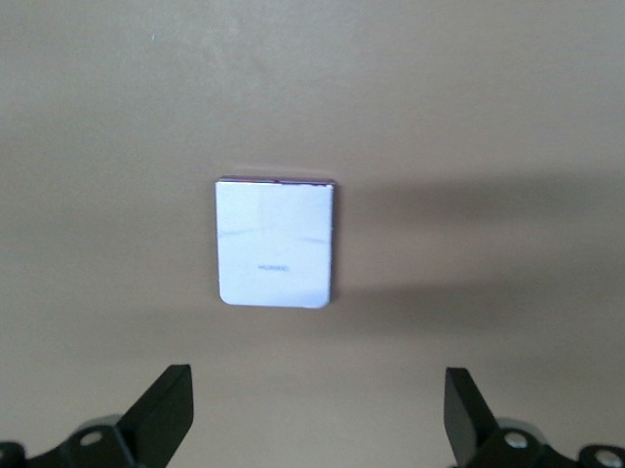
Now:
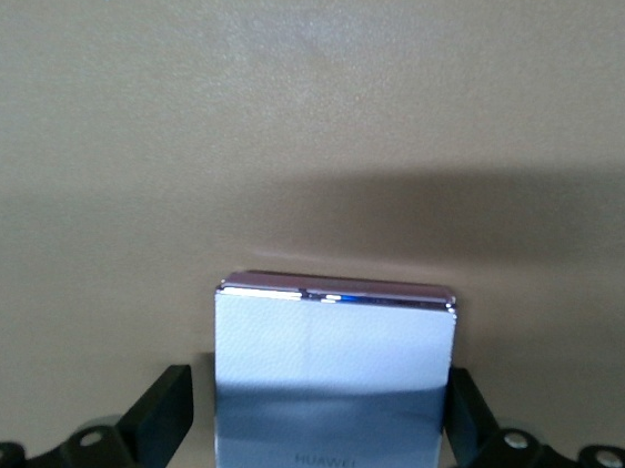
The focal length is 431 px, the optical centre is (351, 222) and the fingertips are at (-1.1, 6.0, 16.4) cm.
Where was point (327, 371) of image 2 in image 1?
[272, 221]
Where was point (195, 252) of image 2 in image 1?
[203, 168]
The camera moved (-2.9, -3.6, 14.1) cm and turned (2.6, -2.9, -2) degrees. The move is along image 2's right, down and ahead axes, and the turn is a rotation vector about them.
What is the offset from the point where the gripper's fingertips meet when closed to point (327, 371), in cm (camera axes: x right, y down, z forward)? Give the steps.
Match in image 1: (272, 221)
Lens distortion: small
Without the rotation = (272, 221) rotated by (-2.6, 2.9, 2) degrees = (294, 238)
Shift in y = 238 - 371 = -133 px
Pixels from centre = 238 - 222 = 16 px
Depth = (focal length * move down - pixels from centre * move ahead) / shift = (431 * (-3.6) - 16 * 14.1) / (-133) = (-1551.6 - 225.6) / (-133) = -1777.2 / (-133) = 13.4 cm
Right of the camera = (x - centre x) * depth / focal length = (327 - 351) * 13.4 / 431 = -0.7 cm
Down from the camera = (y - centre y) * depth / focal length = (371 - 222) * 13.4 / 431 = 4.6 cm
Offset = (right, down, depth) - fingertips = (-0.7, 4.6, 13.4) - (-1.1, 6.0, 16.4) = (0.4, -1.4, -3.0) cm
If I closed now, would that point be between the fingertips? maybe
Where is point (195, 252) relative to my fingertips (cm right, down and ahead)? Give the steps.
Match in image 1: (203, 168)
Lens distortion: small
Without the rotation = (203, 168) rotated by (-2.6, 2.9, 2) degrees = (229, 184)
Shift in y = 184 - 252 = -68 px
Pixels from centre = 184 - 222 = -38 px
Depth = (focal length * move down - pixels from centre * move ahead) / shift = (431 * (-3.6) - (-38) * 14.1) / (-68) = (-1551.6 - (-535.8)) / (-68) = -1015.8 / (-68) = 14.9 cm
Right of the camera = (x - centre x) * depth / focal length = (195 - 351) * 14.9 / 431 = -5.4 cm
Down from the camera = (y - centre y) * depth / focal length = (252 - 222) * 14.9 / 431 = 1.0 cm
Offset = (right, down, depth) - fingertips = (-5.4, 1.0, 14.9) - (-1.1, 6.0, 16.4) = (-4.3, -5.0, -1.5) cm
If I closed now, would that point be between the fingertips? no
